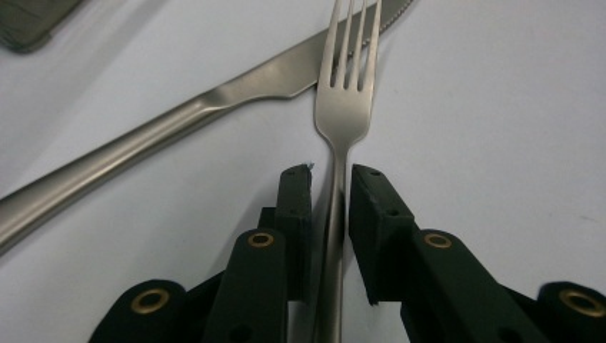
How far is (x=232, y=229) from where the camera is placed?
4.27 inches

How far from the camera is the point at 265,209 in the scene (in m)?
0.091

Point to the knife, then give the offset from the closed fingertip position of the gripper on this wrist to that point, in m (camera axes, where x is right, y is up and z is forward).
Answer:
(213, 100), offset (-0.046, 0.035, 0.011)

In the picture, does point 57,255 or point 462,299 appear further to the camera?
point 57,255

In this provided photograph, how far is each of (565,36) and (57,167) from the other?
0.233m

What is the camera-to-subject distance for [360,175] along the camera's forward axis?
3.56 inches

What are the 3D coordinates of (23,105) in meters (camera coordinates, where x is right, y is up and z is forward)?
(-0.112, 0.026, 0.124)

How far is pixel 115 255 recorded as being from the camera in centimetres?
10.3

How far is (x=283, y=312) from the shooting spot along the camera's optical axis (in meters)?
0.051

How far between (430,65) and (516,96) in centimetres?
4.0

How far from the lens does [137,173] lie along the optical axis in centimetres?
11.5

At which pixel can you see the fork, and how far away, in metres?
(343, 107), 0.127 metres

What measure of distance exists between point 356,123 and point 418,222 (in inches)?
1.75

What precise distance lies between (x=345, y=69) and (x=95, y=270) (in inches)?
4.75

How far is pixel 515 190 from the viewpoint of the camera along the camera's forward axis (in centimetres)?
11.9

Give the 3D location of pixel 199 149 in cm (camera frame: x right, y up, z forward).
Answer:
(-3.9, 0.8, 11.9)

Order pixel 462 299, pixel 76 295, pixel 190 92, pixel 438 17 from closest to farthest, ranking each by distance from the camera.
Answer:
pixel 462 299 → pixel 76 295 → pixel 190 92 → pixel 438 17

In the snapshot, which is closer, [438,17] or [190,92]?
[190,92]

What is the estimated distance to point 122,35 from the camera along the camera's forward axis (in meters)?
0.139
